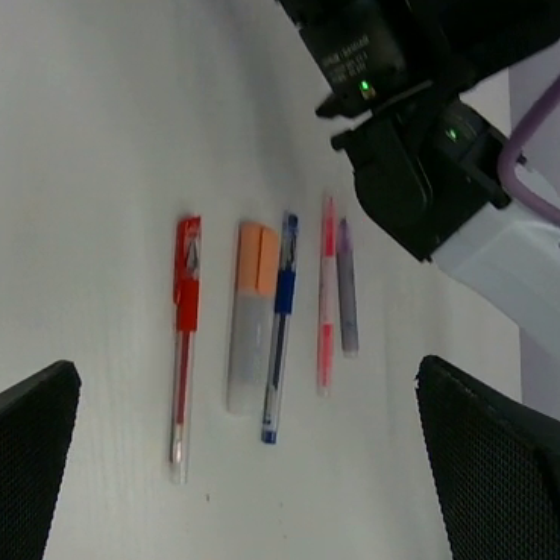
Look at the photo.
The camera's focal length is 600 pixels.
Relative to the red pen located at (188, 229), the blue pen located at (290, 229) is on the right in the image.
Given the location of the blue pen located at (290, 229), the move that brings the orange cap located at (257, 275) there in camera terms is 2.3 centimetres right, 3.2 centimetres up and 4.1 centimetres forward.
